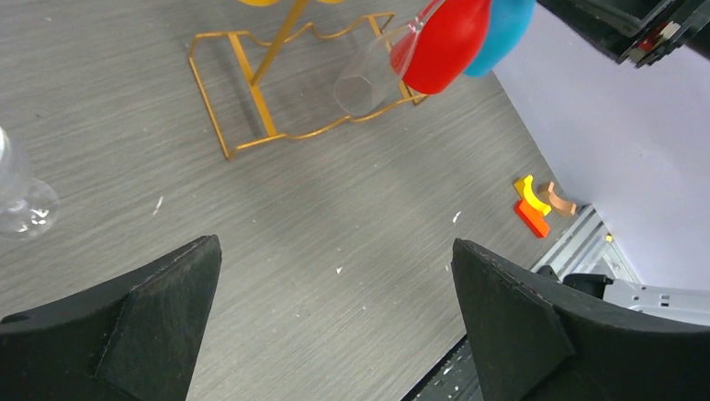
What's the distance to the point at (x=399, y=172) from the camera position? Around 63.1 cm.
Let me know the depth of the point at (x=63, y=183). Around 41.6 cm.
depth check: the point at (x=280, y=96) beyond the point at (x=76, y=369)? Yep.
